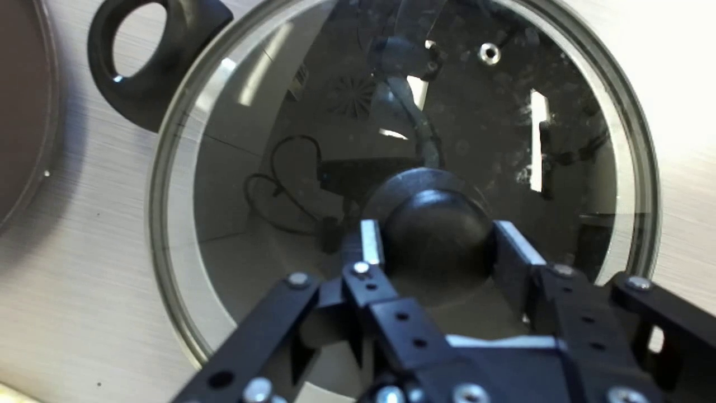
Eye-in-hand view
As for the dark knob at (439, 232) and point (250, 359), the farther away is the dark knob at (439, 232).
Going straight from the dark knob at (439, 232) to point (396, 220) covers 1.6 centimetres.
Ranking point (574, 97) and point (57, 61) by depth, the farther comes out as point (57, 61).
